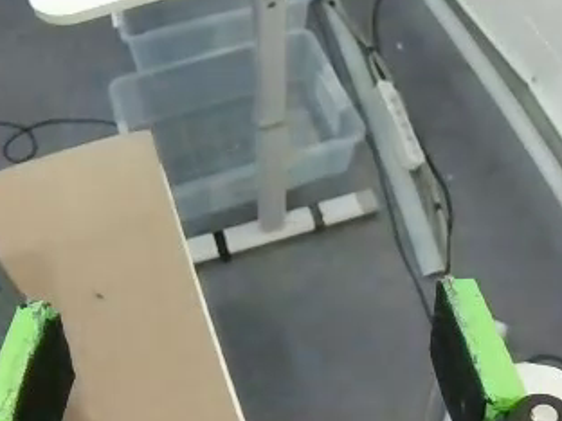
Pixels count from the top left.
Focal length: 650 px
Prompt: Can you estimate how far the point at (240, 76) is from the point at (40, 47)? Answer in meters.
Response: 0.66 metres

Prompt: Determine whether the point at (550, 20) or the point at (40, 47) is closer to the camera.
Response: the point at (550, 20)

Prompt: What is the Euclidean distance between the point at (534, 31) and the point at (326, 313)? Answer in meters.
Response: 0.86 metres

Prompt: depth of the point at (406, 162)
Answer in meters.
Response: 1.57 metres

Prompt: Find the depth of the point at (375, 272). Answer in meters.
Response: 1.46 metres

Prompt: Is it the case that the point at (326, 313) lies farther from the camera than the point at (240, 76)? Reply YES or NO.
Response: NO

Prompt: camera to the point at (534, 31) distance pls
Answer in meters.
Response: 1.52 metres

